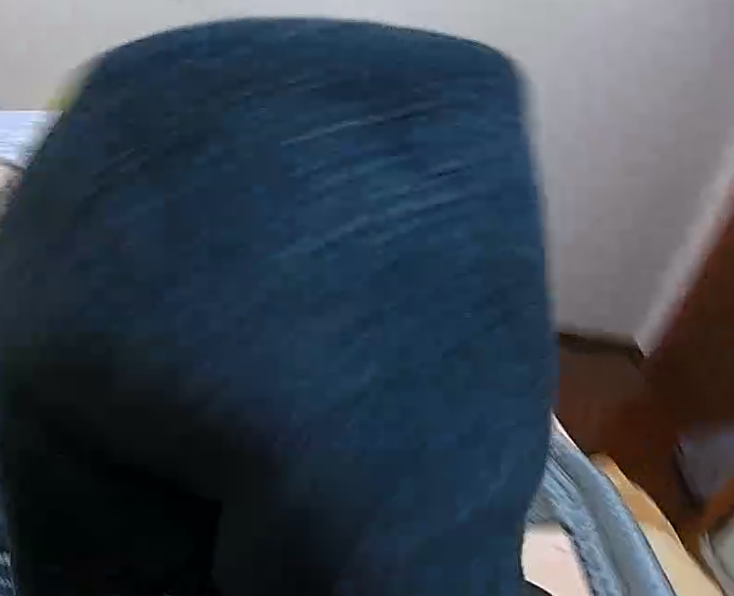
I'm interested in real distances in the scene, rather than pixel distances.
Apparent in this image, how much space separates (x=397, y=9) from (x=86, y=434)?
57.32 inches

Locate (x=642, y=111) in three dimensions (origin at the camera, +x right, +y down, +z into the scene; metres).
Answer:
(0.928, -0.636, 1.659)

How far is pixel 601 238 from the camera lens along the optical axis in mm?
1902

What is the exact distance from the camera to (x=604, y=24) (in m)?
1.453

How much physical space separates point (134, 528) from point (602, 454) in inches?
67.93

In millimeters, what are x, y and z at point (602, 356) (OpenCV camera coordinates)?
(986, 229, 2196)

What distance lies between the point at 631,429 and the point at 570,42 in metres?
1.271

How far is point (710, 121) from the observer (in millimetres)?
1754

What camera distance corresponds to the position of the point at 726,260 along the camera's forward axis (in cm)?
186.2

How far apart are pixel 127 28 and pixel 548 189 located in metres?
1.318

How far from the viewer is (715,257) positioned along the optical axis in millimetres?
1918

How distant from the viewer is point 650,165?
1.789m

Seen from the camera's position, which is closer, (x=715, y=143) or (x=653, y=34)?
(x=653, y=34)

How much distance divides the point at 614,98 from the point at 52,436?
6.161 feet

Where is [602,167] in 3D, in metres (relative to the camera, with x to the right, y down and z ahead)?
(0.790, -0.445, 1.738)

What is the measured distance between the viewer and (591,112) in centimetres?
161.2

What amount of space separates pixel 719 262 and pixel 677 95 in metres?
0.677

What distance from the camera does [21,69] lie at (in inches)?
42.97

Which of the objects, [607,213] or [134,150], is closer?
[134,150]

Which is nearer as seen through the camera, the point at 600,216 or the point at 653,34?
the point at 653,34

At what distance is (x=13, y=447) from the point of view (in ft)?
0.203

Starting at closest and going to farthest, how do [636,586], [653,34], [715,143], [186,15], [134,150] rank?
1. [134,150]
2. [636,586]
3. [186,15]
4. [653,34]
5. [715,143]

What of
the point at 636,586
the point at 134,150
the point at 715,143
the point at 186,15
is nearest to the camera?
the point at 134,150
